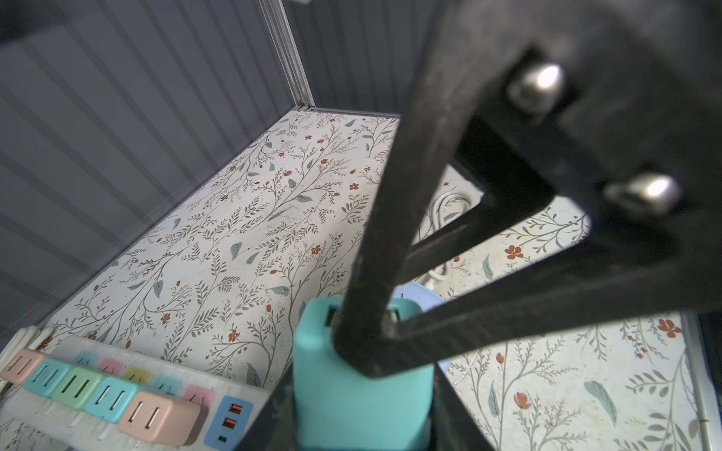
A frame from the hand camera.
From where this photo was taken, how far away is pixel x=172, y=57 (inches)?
18.4 inches
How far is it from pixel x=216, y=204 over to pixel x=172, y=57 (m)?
0.265 metres
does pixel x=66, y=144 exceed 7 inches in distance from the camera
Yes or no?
Yes
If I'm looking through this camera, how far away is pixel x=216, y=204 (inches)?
18.8 inches
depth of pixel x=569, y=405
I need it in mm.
204 millimetres
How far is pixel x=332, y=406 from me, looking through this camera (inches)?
2.7 inches
